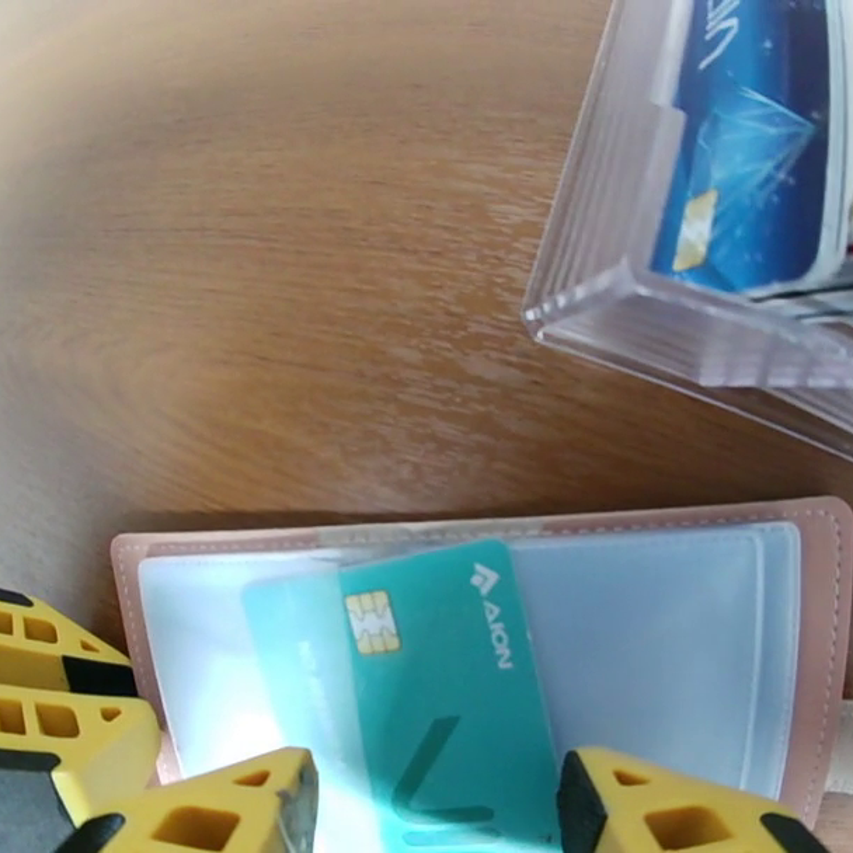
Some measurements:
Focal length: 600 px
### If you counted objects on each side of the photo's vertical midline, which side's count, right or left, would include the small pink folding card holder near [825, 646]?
right

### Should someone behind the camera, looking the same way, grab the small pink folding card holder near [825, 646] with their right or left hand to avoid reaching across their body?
right

